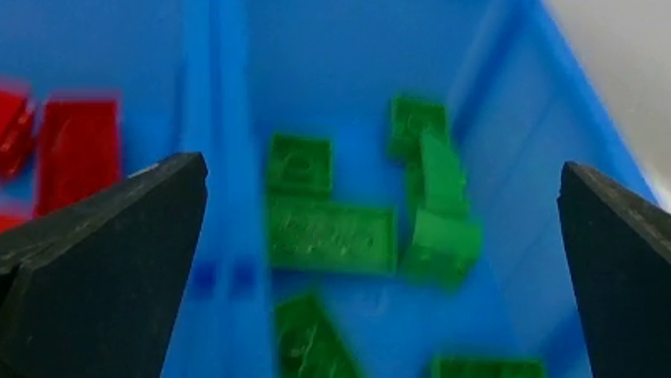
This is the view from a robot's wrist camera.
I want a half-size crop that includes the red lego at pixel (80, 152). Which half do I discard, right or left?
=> Right.
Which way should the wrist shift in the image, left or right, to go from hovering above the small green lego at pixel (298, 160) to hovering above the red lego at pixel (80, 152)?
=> Left.
